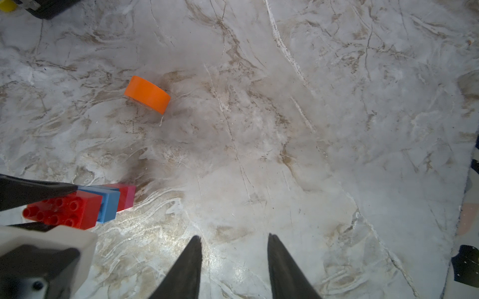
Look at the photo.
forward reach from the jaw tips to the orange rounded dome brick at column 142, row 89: 8 inches
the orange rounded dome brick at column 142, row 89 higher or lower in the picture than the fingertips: higher
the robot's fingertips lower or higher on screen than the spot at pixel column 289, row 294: higher
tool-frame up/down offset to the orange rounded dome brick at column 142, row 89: up: 2 inches
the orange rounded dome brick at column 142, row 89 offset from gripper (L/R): left: 6 inches
